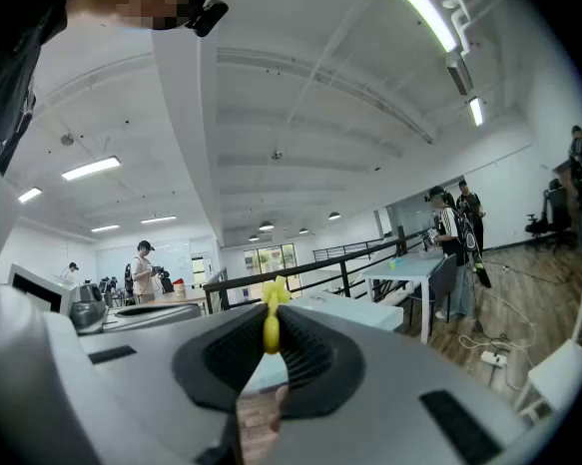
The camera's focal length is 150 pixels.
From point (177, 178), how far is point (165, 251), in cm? I'd say 286.8 cm.
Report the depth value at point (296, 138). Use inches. Estimated at 126.9 in.
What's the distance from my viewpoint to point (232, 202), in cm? Roughly 542.7 cm from the viewpoint.
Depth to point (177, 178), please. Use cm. I'd estimate 331.9 cm.
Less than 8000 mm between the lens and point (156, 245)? Yes.
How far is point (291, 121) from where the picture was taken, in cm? The depth is 266.3 cm.
